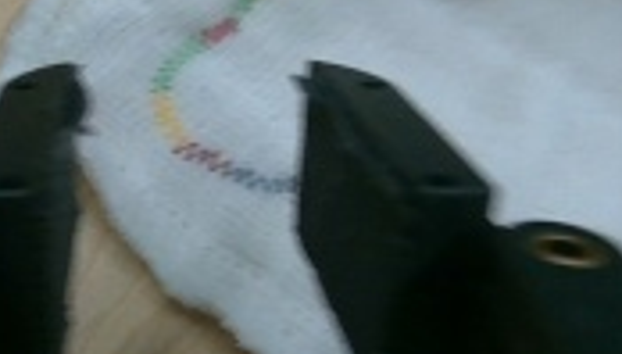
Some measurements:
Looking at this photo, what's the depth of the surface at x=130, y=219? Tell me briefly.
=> Approximately 14.3cm.
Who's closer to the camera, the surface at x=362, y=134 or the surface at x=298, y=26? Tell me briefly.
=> The surface at x=362, y=134 is in front.
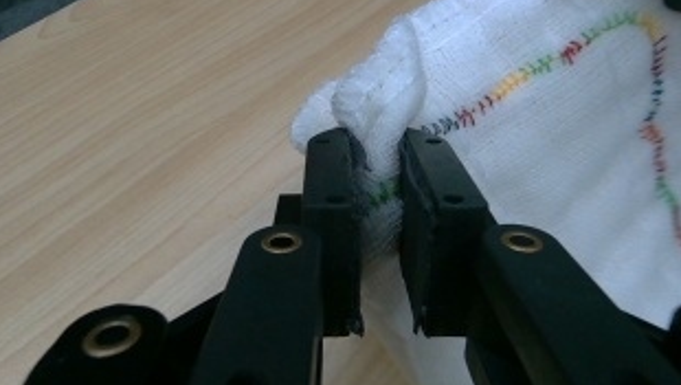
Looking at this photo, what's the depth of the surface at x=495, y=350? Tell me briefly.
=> Approximately 7.3cm.
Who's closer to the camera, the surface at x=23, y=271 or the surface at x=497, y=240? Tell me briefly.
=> The surface at x=497, y=240 is in front.
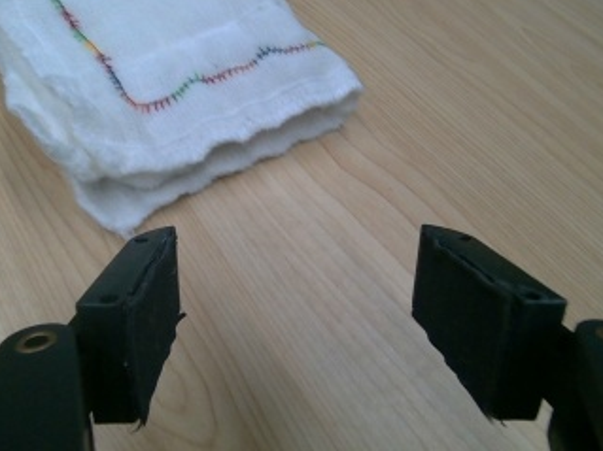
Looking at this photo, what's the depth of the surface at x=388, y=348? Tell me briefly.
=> Approximately 15.5cm.
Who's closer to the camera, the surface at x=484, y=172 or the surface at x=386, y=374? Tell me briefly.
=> The surface at x=386, y=374 is in front.
